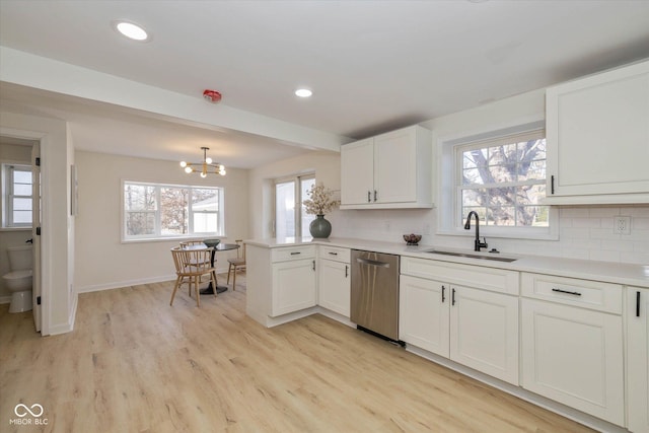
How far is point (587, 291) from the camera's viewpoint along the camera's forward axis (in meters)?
1.68

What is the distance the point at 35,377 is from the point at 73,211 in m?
2.20

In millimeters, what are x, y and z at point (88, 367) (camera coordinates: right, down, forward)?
(-2029, 1300, 2393)

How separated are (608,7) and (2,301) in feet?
23.5

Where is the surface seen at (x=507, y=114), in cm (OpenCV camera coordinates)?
(167, -93, 254)

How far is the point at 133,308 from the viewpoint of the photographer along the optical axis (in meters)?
3.85

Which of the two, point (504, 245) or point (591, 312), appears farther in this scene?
point (504, 245)

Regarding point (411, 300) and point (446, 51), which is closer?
point (446, 51)

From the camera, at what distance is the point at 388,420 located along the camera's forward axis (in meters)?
1.78

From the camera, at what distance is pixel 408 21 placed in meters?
1.54

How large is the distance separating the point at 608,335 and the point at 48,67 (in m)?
3.94

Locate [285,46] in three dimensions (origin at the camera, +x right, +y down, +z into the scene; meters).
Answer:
(-0.25, -1.08, 1.76)

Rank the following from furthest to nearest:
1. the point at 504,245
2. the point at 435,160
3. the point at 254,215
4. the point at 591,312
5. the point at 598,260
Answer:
the point at 254,215 → the point at 435,160 → the point at 504,245 → the point at 598,260 → the point at 591,312

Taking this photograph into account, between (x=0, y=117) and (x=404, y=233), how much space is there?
4436 millimetres

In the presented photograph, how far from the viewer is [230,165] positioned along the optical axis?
19.7 feet

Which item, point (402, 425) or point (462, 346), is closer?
point (402, 425)

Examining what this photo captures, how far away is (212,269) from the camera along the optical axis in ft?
14.3

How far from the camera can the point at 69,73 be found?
1.97 m

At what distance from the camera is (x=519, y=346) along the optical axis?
6.39 feet

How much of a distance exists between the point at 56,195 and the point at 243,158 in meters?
2.73

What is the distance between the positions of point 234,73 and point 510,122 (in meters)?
2.40

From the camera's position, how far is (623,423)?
5.15 feet

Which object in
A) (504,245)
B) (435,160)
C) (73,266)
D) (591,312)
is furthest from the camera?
(73,266)
